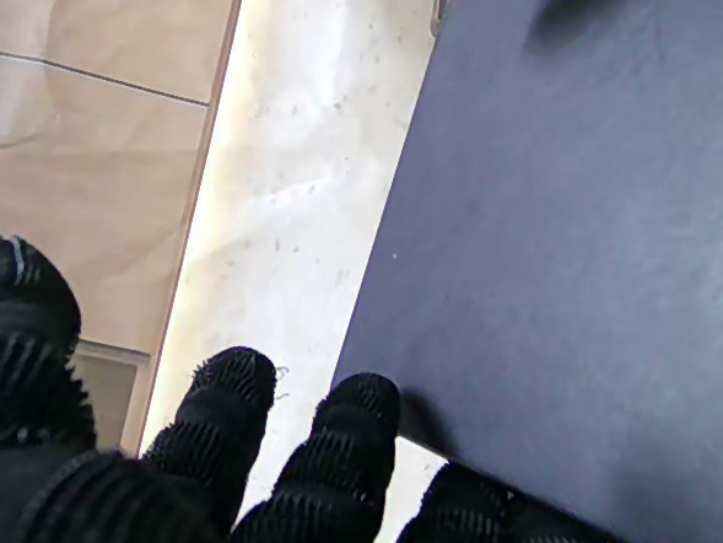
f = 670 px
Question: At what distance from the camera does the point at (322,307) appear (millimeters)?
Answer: approximately 572 millimeters

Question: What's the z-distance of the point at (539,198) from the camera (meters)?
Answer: approximately 0.144 meters

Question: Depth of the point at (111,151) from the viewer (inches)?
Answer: approximately 21.3 inches

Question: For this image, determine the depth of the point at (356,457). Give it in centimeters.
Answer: approximately 12.7 centimeters

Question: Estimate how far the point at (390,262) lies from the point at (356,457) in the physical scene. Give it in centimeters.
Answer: approximately 6.5 centimeters

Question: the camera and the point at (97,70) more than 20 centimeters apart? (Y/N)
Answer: Y

